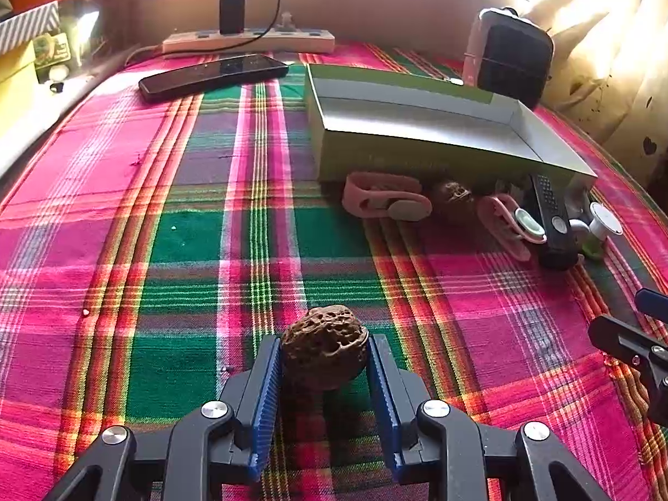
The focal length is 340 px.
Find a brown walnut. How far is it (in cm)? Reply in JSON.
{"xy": [325, 346], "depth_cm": 10.5}
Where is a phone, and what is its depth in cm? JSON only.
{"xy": [212, 74], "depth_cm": 30.1}
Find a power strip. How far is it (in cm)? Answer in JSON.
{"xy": [250, 41], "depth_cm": 39.8}
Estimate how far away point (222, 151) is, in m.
0.220
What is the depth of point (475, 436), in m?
0.065
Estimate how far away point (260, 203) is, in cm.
18.6
